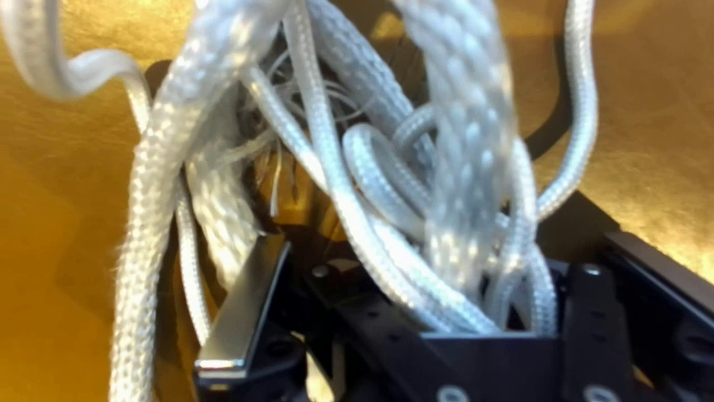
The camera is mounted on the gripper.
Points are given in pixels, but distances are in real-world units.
Input: Between pixel (148, 46) and pixel (323, 214), how far is it? A rough figure will do. Reply in plain English.
Output: ~78 mm
Input: Pixel (684, 183) — depth? A rough figure will do. Reply in plain English.
Output: Close to 135 mm.
Input: Please report the distance between the lens and pixel (129, 381). A rough figure will do. Reply in plain English.
Output: 145 mm, roughly.
